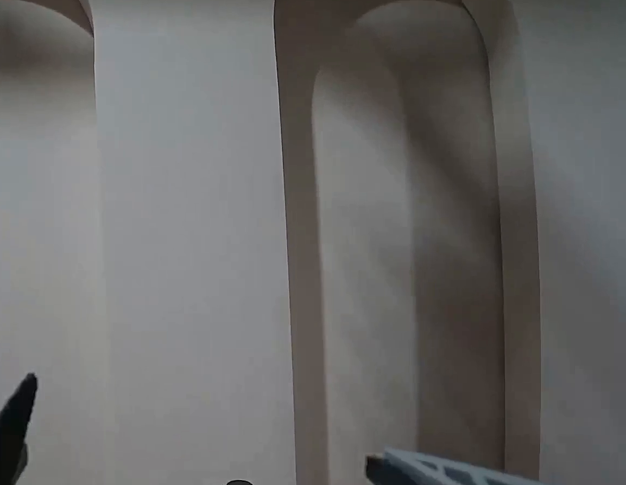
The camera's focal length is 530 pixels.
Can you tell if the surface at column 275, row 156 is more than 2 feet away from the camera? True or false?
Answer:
True
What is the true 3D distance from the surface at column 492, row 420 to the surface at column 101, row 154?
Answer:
5.0 feet
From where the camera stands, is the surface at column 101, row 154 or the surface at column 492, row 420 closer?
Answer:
The surface at column 101, row 154
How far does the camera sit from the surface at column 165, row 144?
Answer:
4.6 feet
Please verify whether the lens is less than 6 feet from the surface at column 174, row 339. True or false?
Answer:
True
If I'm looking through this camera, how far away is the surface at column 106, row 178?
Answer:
4.4 feet
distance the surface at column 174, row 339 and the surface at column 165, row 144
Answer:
1.7 feet
